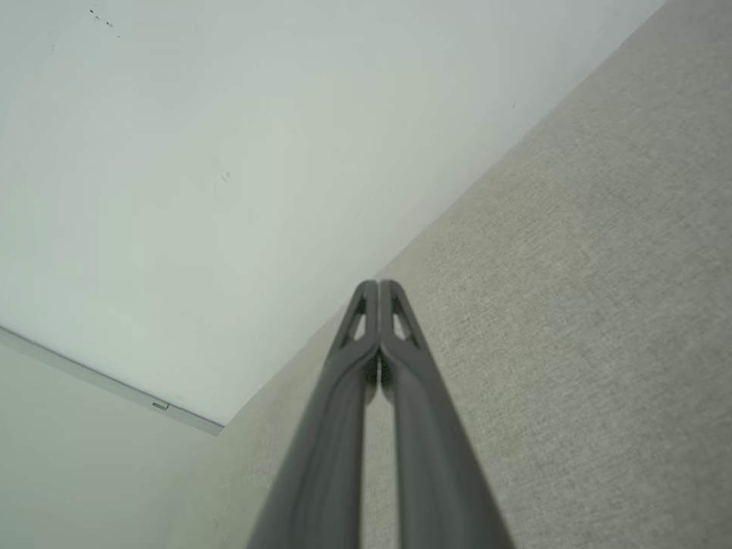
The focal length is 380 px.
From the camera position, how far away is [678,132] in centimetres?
21.7

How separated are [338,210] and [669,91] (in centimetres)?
48.0

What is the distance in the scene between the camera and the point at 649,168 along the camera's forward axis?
0.220m

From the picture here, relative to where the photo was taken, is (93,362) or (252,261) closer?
(252,261)

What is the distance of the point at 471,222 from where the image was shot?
0.355 meters

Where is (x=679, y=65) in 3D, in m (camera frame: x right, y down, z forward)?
(0.222, -0.148, 0.249)

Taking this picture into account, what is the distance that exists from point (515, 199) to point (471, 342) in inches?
5.40

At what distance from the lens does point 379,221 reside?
655mm

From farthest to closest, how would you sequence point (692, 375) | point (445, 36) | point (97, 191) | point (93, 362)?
point (93, 362) > point (97, 191) > point (445, 36) > point (692, 375)

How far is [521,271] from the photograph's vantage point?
0.846 feet

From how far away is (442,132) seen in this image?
569 mm

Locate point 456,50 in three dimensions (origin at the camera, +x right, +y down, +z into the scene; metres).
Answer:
(0.126, -0.312, 0.510)

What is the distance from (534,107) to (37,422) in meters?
1.159

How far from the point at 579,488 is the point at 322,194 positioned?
21.81 inches

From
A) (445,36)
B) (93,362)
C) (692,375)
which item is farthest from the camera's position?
(93,362)

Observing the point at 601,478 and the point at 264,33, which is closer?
the point at 601,478

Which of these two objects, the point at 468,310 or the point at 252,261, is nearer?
the point at 468,310

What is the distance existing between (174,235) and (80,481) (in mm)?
588

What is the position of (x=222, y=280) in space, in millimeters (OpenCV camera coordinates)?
(-284, 11, 746)

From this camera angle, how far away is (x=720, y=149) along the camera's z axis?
0.621ft

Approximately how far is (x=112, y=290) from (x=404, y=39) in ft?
2.394

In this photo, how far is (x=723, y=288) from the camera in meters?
0.155

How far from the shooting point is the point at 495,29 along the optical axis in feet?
1.619
